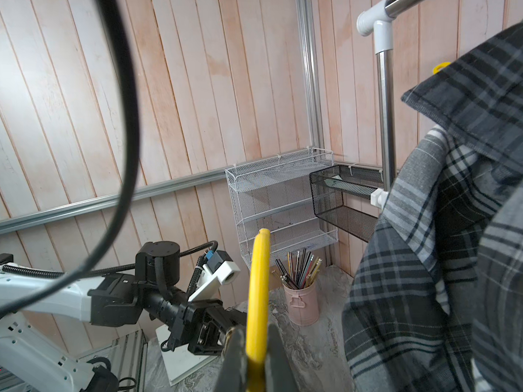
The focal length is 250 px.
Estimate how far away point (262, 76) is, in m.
0.827
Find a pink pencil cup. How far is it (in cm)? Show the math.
Pixel: (303, 308)
Edge pixels: (301, 289), (306, 325)
Apparent size = sqrt((306 - 301)^2 + (325 - 289)^2) = 36 px
Physical size: about 10.7 cm
Depth = focal length * physical size / apparent size = 250 * 10.7 / 36 = 74.3 cm
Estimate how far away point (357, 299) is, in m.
0.197
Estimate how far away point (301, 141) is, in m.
0.911
